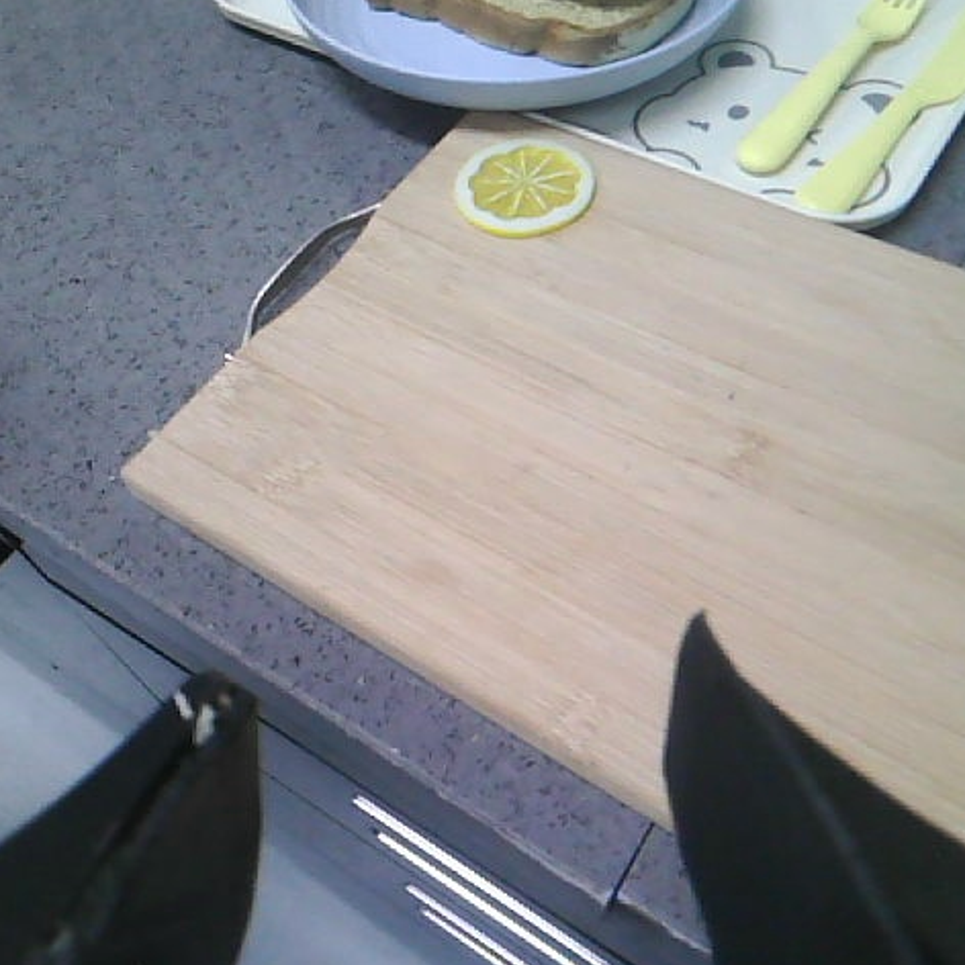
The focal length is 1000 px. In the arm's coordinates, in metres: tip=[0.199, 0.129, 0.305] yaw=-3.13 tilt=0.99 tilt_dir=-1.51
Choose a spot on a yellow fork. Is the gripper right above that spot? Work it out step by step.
Yellow fork: pixel (820, 86)
Where the gripper would land: below the image
Gap right in the image: about 0.155 m
Gap up in the image: about 0.358 m
Image right, in the arm's axes = (cos(yaw), sin(yaw)) = (cos(-3.13), sin(-3.13)) = (-1.000, -0.012)
Image up, in the arm's axes = (-sin(yaw), cos(yaw)) = (0.012, -1.000)
Move = gap right * image right + gap up * image up = 0.155 * (-1.000, -0.012) + 0.358 * (0.012, -1.000) = (-0.151, -0.360) m
New position = tip + move = (0.199, 0.129) + (-0.151, -0.360) = (0.048, -0.231) m
Distance to move = sqrt((-0.151)^2 + (-0.360)^2) = 0.390 m
Lined up (within 0.02 m)? 0.390 >= 0.02, so no
